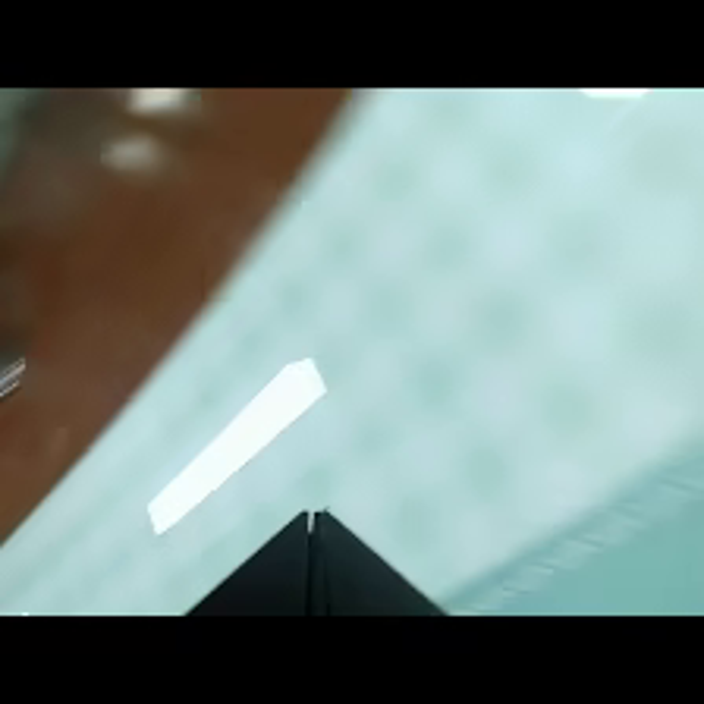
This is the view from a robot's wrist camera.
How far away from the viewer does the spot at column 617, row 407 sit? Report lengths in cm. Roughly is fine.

47 cm

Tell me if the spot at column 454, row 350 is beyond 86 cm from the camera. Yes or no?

no

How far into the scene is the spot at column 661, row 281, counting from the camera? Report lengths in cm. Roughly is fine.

46 cm

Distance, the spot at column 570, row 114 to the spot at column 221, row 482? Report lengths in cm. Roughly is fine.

44 cm

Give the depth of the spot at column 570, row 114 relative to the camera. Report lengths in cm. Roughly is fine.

52 cm

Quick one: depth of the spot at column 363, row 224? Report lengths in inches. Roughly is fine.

24 in

